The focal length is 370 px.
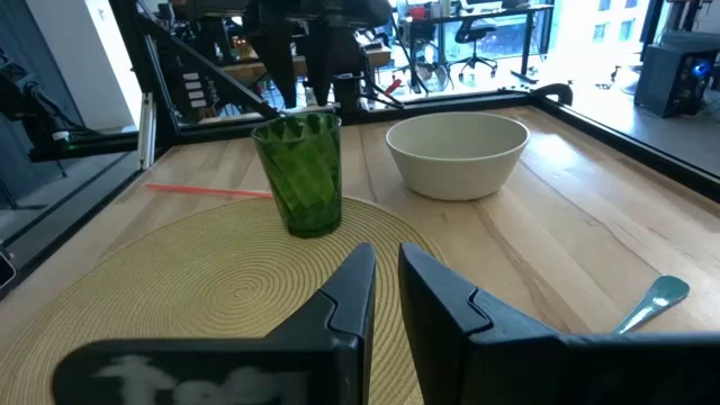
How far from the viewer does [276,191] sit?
36.7cm

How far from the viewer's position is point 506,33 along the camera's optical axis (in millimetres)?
3771

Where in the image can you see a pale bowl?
(457, 152)

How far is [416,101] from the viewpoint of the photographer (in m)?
0.760

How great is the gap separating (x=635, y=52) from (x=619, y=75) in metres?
0.362

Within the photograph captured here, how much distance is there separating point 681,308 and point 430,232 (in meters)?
0.204

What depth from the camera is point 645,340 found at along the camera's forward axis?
36 millimetres

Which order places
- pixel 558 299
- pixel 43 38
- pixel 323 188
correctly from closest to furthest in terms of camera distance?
pixel 558 299
pixel 323 188
pixel 43 38

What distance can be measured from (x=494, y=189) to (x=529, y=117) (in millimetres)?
315

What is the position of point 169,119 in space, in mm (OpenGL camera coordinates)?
(-361, 153, -696)

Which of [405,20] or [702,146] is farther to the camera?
[405,20]

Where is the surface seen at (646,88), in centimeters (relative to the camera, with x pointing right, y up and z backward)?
(234.5, 91.0, -294.9)

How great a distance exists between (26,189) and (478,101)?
355.0 centimetres

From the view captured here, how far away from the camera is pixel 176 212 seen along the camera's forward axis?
1.552 feet

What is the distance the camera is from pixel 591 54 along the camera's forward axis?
3.798 meters

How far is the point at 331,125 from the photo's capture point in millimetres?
378

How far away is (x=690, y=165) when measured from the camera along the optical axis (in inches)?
16.18

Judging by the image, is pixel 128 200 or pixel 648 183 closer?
pixel 648 183
